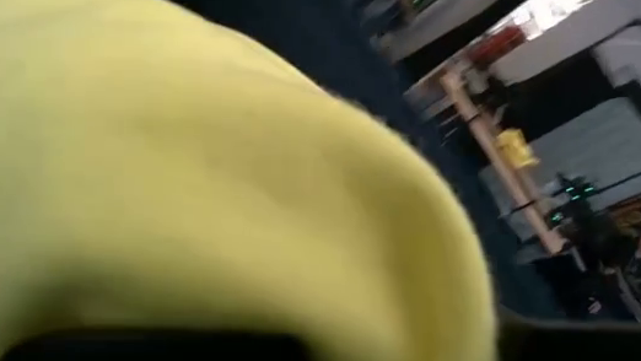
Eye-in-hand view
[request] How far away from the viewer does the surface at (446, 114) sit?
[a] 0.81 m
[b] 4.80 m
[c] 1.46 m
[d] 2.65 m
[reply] [d] 2.65 m
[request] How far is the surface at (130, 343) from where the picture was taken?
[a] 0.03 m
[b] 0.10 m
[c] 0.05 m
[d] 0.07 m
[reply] [a] 0.03 m
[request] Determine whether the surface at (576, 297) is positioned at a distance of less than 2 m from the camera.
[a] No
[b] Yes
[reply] [a] No
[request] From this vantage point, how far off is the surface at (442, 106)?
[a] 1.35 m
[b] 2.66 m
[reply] [b] 2.66 m
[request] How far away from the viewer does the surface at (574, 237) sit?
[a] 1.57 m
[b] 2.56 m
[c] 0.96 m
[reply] [b] 2.56 m
